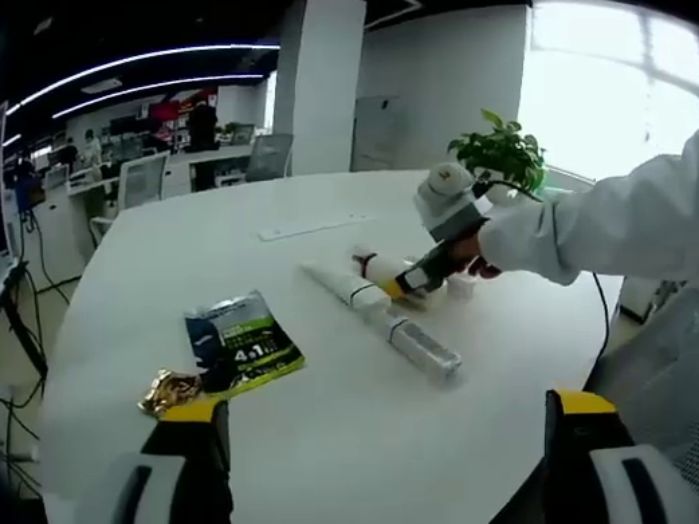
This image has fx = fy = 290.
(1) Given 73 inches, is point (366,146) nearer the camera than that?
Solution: no
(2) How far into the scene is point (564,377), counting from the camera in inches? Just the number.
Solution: 9.6
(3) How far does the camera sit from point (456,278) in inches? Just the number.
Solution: 15.8
